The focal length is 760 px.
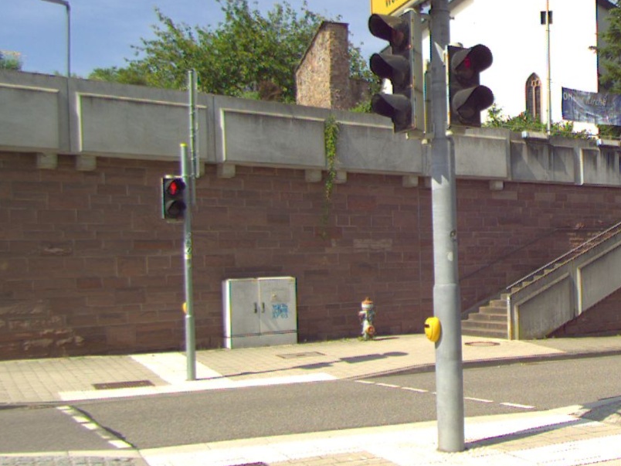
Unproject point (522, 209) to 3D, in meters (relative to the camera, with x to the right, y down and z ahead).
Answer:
(5.55, -0.63, 19.46)

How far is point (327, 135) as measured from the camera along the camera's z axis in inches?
656

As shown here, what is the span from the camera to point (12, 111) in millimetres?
13946

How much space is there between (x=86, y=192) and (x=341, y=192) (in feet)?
17.0

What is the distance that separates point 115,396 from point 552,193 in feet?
44.4

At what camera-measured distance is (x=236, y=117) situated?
15.7 m

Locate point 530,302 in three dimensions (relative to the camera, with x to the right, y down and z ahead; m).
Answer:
(4.71, 1.44, 15.90)

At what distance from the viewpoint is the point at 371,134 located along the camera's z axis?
17194 mm

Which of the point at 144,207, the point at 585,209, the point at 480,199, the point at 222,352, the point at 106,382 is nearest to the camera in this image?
the point at 106,382

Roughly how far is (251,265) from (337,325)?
234cm

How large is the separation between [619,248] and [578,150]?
13.4ft

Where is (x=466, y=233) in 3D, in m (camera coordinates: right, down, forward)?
(3.87, 0.00, 18.76)

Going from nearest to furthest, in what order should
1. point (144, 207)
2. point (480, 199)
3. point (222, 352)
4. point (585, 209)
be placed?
1. point (222, 352)
2. point (144, 207)
3. point (480, 199)
4. point (585, 209)

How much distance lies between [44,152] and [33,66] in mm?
1378

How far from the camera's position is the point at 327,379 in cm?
1084

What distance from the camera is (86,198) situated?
14.8m

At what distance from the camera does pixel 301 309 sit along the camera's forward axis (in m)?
16.7

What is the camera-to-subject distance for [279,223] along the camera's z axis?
16.5 metres

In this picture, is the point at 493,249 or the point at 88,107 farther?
the point at 493,249

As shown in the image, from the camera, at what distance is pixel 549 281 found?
16092mm

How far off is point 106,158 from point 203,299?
3.05 meters

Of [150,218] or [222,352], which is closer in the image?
[222,352]

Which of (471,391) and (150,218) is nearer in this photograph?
(471,391)
